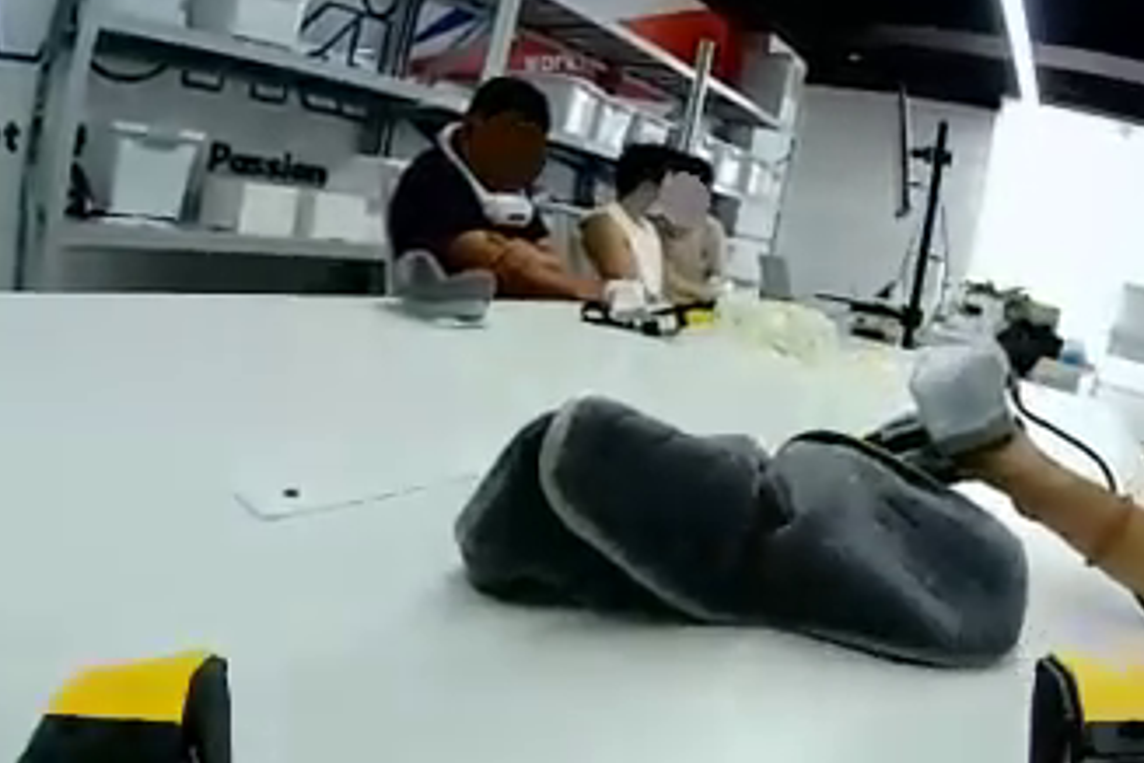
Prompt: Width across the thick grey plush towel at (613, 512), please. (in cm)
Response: Approx. 9.0cm.

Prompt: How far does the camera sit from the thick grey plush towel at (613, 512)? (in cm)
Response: Approx. 34.0cm.

